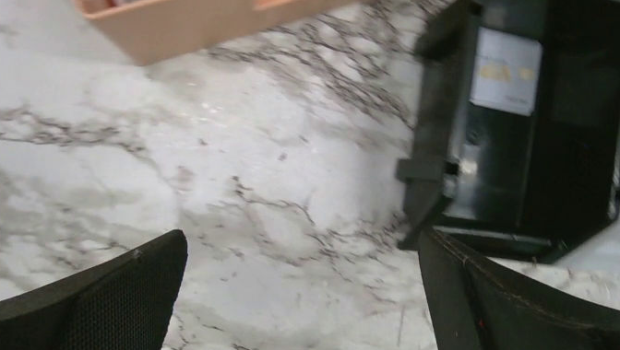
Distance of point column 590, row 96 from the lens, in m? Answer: Point column 590, row 96 sits about 0.260 m away.
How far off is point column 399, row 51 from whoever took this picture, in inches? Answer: Around 11.6 in.
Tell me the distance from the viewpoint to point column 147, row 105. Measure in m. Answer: Somewhere near 0.270 m.
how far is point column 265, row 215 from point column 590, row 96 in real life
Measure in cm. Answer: The distance is about 23.4 cm.
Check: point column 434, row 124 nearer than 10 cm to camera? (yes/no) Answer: No
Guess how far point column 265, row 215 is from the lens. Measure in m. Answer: Approximately 0.283 m.
